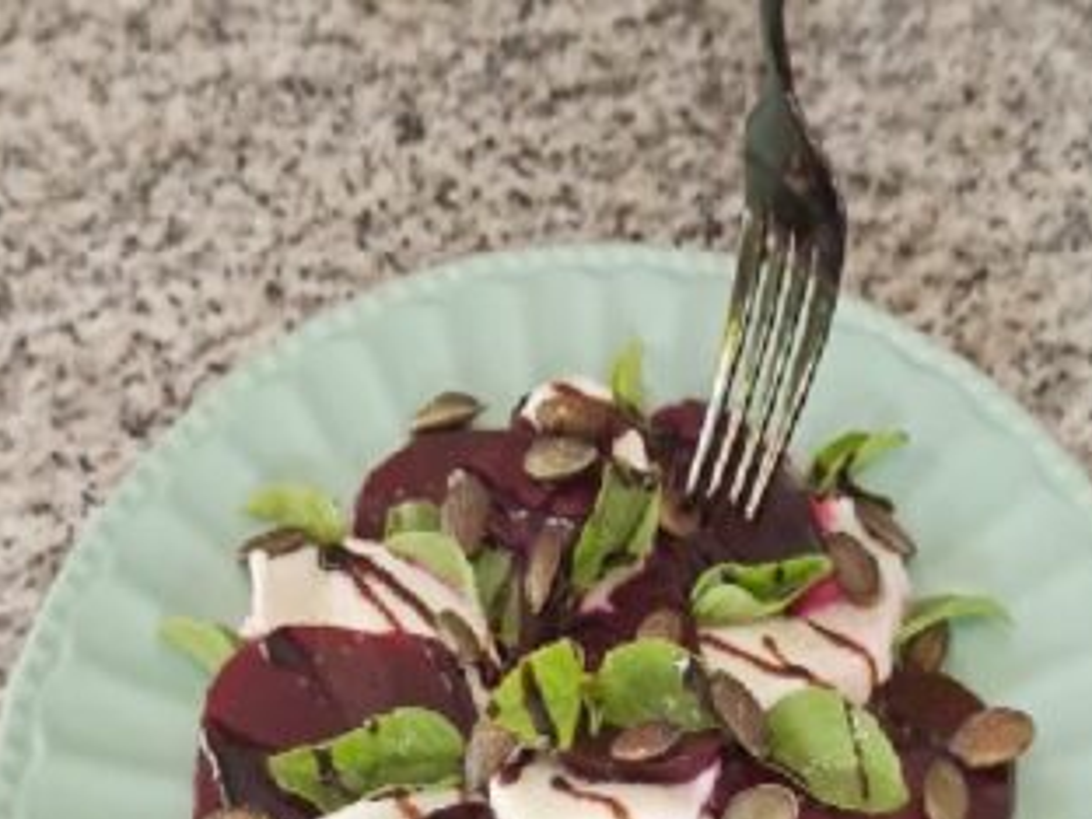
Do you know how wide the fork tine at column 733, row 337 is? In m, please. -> Just about 0.003 metres.
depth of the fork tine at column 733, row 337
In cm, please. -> 62.8 centimetres from the camera.
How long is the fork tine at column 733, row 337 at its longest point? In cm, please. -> Roughly 5.1 centimetres.
